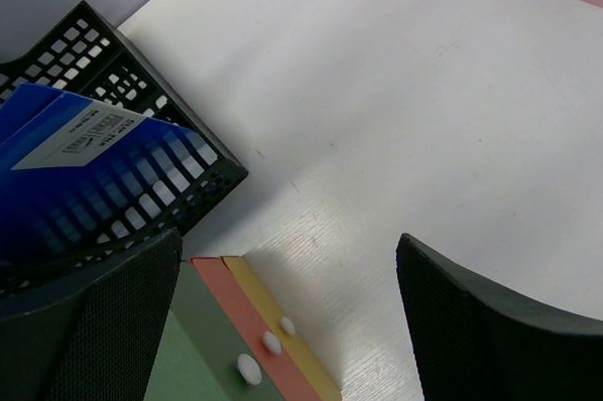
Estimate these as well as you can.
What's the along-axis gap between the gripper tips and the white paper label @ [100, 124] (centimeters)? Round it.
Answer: Approximately 8 cm
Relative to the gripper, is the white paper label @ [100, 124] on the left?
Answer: Yes
